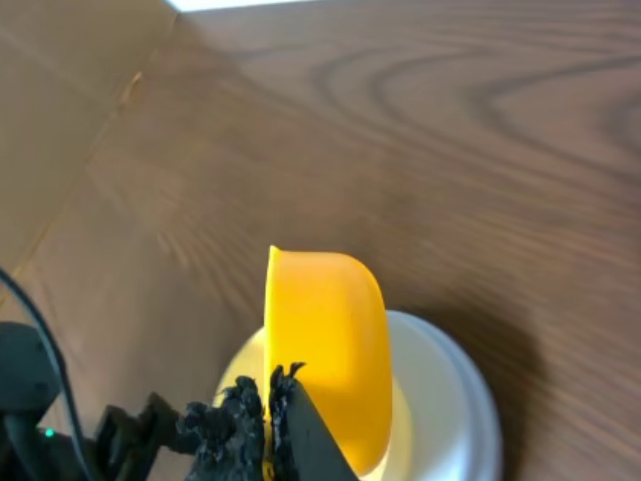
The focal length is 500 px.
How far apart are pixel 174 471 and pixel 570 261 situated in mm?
332

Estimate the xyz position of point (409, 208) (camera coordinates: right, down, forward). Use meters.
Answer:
(0.064, -0.023, 0.378)

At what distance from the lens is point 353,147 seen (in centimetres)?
44.2

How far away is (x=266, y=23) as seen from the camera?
2.129 feet

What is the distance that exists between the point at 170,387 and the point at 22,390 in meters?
0.232

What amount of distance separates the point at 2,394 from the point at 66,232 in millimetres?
636

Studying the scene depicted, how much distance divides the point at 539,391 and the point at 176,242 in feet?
1.334

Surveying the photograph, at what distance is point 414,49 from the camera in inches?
17.71

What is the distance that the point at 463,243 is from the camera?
0.338 meters

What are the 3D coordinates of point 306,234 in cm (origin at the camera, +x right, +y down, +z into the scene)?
(-1.4, -0.5, 43.1)

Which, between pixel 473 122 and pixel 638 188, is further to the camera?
pixel 473 122

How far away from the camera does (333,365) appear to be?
11.0 centimetres

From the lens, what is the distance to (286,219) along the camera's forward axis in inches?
17.97

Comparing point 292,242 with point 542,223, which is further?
point 292,242

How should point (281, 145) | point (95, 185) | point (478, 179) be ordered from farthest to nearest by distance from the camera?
point (95, 185)
point (281, 145)
point (478, 179)

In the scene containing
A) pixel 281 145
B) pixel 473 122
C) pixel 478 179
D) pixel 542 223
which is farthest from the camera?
pixel 281 145

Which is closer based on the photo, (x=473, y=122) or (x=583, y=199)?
(x=583, y=199)

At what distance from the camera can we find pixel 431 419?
25.9 cm

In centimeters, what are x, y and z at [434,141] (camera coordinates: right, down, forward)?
(8.4, -7.5, 39.1)

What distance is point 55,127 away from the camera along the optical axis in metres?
0.818

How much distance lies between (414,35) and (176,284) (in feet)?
1.106

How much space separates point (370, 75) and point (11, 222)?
70.3cm

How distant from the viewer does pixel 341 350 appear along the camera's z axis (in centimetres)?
11.3
